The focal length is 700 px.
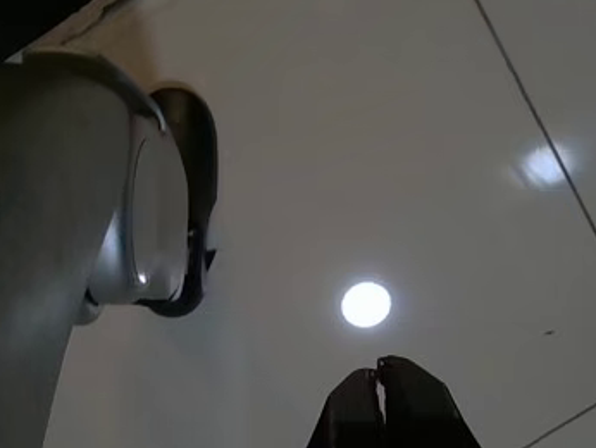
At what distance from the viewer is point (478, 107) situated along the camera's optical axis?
62.3 centimetres

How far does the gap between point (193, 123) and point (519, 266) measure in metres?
0.33

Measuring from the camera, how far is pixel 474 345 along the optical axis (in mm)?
663

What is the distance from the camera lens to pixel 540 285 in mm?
657

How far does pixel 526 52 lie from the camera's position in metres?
0.62

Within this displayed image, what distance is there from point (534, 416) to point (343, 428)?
661 millimetres

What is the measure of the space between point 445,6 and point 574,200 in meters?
0.21

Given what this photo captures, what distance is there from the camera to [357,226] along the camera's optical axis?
633mm

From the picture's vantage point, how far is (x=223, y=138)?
61.3 cm

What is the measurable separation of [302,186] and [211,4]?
0.559ft

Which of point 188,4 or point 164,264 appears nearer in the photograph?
point 164,264

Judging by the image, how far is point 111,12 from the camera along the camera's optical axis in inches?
23.31

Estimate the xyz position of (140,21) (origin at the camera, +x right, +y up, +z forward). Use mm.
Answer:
(-131, 168, 594)

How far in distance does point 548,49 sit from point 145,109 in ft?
1.38

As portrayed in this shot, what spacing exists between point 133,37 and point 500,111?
1.063 feet

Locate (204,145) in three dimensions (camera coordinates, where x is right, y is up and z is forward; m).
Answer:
(-0.079, 0.066, 0.596)

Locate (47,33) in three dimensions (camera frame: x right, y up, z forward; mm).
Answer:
(-207, 157, 594)

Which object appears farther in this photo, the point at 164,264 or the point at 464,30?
the point at 464,30

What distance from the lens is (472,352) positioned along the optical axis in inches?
26.15

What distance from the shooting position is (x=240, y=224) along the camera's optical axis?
62.6cm

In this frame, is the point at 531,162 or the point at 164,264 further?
the point at 531,162
